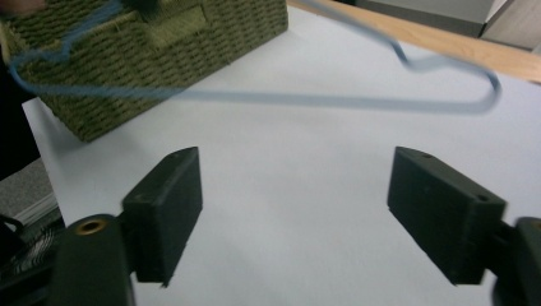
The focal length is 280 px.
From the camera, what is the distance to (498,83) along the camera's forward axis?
33.6 cm

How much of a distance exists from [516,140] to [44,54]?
1.670 ft

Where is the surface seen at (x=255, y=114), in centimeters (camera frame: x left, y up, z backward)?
(1.9, 5.1, -36.4)

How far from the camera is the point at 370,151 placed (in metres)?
0.300

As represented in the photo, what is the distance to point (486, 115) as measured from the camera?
307mm

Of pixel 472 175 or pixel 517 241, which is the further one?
pixel 472 175

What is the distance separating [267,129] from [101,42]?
22.3 centimetres

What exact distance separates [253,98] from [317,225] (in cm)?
20.3

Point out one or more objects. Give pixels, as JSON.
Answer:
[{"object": "blurred hanger", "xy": [306, 98]}]

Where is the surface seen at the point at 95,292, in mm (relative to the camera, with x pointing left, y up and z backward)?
(30, -24, -48)

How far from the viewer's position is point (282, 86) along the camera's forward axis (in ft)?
1.293

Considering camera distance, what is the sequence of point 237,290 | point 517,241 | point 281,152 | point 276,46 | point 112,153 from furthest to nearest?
point 276,46, point 112,153, point 281,152, point 237,290, point 517,241

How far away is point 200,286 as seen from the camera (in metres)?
0.236

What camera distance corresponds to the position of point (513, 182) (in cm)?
25.3

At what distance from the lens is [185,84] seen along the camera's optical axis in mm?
417

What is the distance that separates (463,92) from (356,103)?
12.8 cm

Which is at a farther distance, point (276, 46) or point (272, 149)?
point (276, 46)

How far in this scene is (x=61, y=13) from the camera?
473 mm
